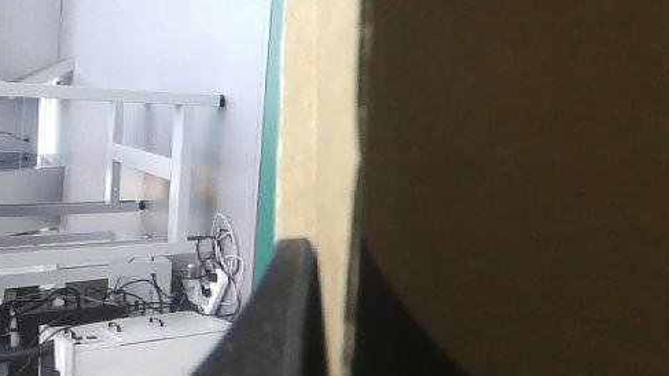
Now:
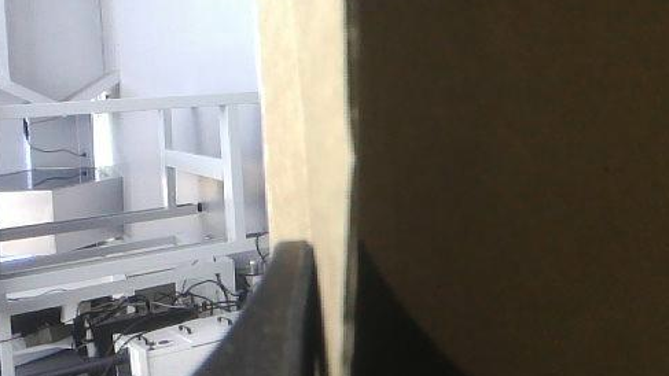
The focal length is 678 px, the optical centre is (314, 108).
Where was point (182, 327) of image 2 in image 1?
[111, 324]
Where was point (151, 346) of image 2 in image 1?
[78, 340]
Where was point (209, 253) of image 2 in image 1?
[147, 252]
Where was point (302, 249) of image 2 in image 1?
on the gripper
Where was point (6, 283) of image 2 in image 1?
out of view
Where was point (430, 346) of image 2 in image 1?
on the gripper
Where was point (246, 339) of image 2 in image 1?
on the gripper
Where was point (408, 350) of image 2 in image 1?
on the gripper
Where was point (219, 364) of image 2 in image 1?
on the gripper
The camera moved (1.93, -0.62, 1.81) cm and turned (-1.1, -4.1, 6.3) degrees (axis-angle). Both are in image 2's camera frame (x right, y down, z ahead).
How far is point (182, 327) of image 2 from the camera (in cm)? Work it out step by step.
Same point in image 1: (111, 324)
Lens distortion: small
With the camera's turn undone = (111, 324) rotated by (1.1, 4.1, -6.3) degrees = (187, 324)
Parallax in x = 187 - 182 = 5 px, too small to triangulate
Estimated depth ~ 264.4 cm
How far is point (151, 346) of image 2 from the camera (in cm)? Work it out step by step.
Same point in image 1: (78, 340)
Lens distortion: small
With the camera's turn undone = (78, 340) rotated by (1.1, 4.1, -6.3) degrees = (158, 342)
Parallax in x = 158 - 151 = 7 px, too small to triangulate
Estimated depth ~ 238.4 cm
